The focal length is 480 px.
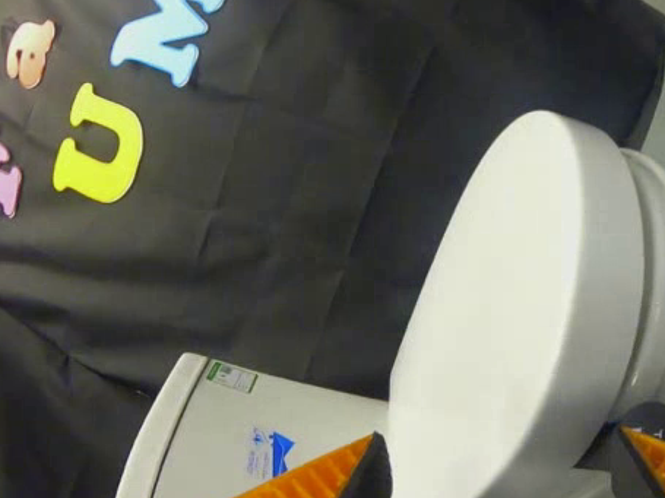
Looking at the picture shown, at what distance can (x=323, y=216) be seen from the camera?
1107mm

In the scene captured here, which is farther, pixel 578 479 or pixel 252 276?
pixel 252 276

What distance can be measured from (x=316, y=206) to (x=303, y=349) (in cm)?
39.4

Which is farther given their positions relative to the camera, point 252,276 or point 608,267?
point 252,276

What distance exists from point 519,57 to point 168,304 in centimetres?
109.7

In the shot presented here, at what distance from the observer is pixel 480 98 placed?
998 millimetres

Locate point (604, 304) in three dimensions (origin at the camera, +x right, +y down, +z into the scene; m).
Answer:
(0.113, 0.028, 0.177)

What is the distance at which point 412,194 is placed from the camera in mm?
1066

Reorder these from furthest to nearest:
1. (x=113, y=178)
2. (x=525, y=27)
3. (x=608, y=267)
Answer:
1. (x=113, y=178)
2. (x=525, y=27)
3. (x=608, y=267)

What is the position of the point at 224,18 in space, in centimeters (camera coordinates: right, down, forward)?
(-32.2, -63.1, 105.5)

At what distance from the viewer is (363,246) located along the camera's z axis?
3.626 feet

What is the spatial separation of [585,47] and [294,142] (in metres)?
0.73

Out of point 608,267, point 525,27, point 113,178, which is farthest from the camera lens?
point 113,178

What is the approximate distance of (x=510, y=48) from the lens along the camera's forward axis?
0.96 metres

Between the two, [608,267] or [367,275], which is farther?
[367,275]

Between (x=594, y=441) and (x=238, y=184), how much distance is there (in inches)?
41.12

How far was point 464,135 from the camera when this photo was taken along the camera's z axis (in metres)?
1.02

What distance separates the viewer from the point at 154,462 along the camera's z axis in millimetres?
438

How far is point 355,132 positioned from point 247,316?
55.9 cm

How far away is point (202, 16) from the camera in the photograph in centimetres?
107.0

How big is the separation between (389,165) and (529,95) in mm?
374

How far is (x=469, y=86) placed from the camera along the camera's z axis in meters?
1.00

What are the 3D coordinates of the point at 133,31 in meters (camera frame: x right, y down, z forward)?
(-0.607, -0.639, 1.110)
